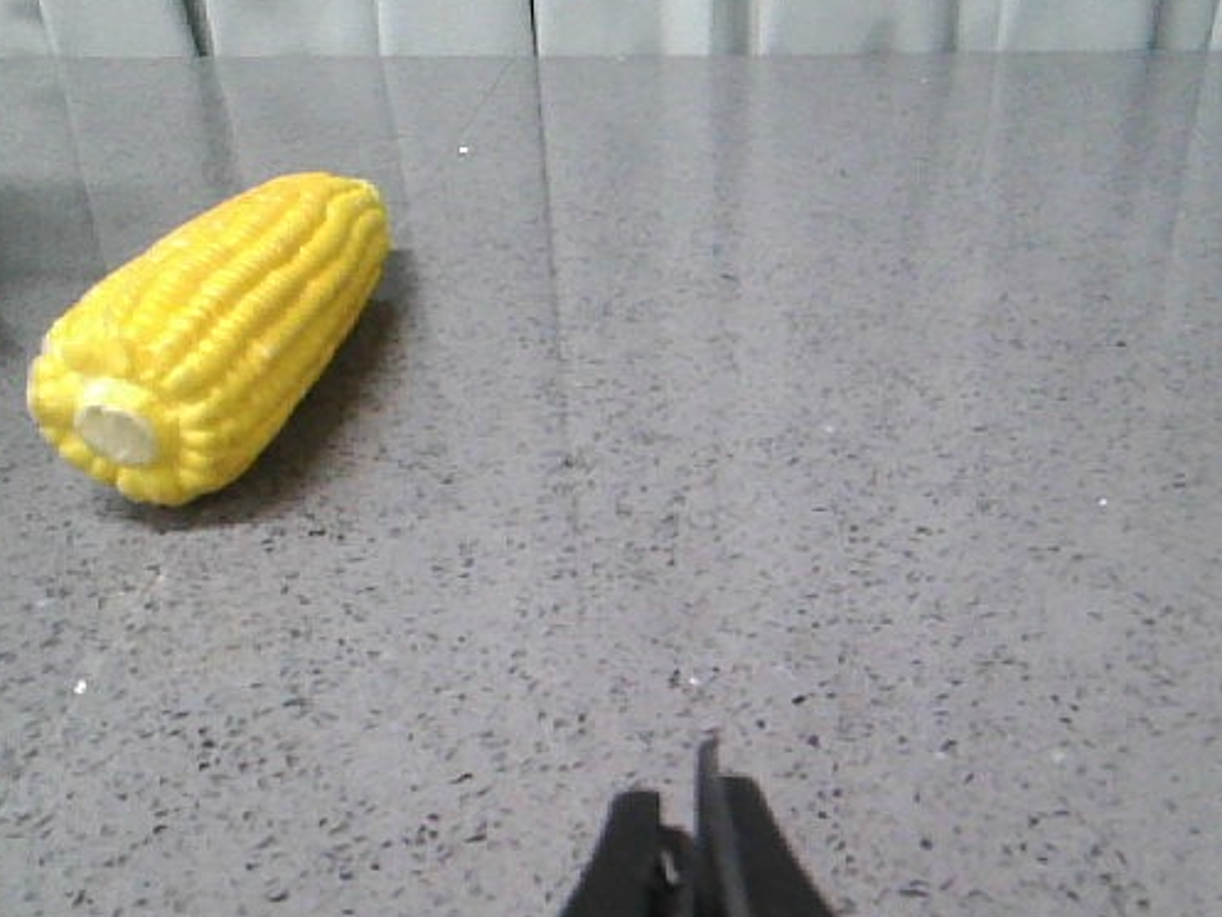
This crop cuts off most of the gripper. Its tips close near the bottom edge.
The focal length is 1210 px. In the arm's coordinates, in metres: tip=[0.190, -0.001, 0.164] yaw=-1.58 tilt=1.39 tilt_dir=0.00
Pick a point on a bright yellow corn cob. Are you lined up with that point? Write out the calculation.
Bright yellow corn cob: at (178, 365)
Going straight down, the gripper lands: below the picture
Gap right in the picture ≈ -0.107 m
Gap up in the picture ≈ 0.158 m
Picture right, in the arm's axes = (cos(yaw), sin(yaw)) = (cos(-1.58), sin(-1.58)) = (-0.009, -1.000)
Picture up, in the arm's axes = (-sin(yaw), cos(yaw)) = (1.000, -0.009)
Move = gap right × picture right + gap up × picture up = -0.107 × (-0.009, -1.000) + 0.158 × (1.000, -0.009) = (0.159, 0.106) m
New position = tip + move = (0.190, -0.001) + (0.159, 0.106) = (0.349, 0.105) m
Length of the move = √(0.159² + 0.106²) = 0.191 m
Lined up (within 0.02 m)? 0.191 ≥ 0.02, so no
